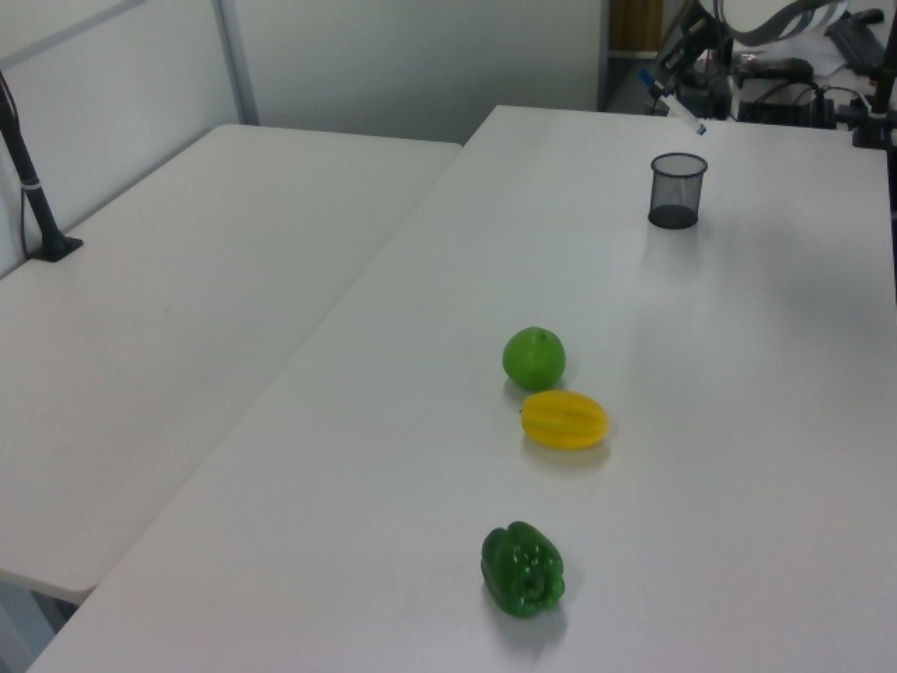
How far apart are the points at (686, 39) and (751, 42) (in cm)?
18.5
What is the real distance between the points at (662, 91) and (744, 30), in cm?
29.3
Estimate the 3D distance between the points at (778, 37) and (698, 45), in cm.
19.2
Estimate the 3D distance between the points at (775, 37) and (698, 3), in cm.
19.7
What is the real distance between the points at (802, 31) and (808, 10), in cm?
8.8
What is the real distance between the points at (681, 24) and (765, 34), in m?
0.220
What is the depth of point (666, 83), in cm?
129.5
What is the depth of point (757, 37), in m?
1.051
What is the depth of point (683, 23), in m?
1.237
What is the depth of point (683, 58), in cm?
125.4
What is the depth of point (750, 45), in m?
1.076
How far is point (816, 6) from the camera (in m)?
0.985
